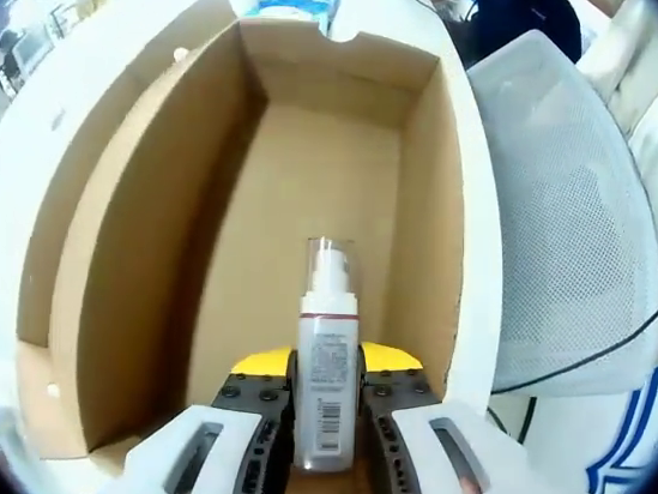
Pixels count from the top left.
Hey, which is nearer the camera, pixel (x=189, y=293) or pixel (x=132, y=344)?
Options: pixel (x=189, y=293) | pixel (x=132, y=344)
pixel (x=132, y=344)
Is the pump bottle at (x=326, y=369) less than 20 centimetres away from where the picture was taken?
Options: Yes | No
Yes
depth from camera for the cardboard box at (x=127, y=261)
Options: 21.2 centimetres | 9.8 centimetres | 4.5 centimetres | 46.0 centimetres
9.8 centimetres
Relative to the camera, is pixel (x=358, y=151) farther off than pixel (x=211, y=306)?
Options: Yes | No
Yes
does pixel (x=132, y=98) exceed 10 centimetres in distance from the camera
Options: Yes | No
Yes
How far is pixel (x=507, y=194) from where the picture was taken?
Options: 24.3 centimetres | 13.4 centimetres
24.3 centimetres
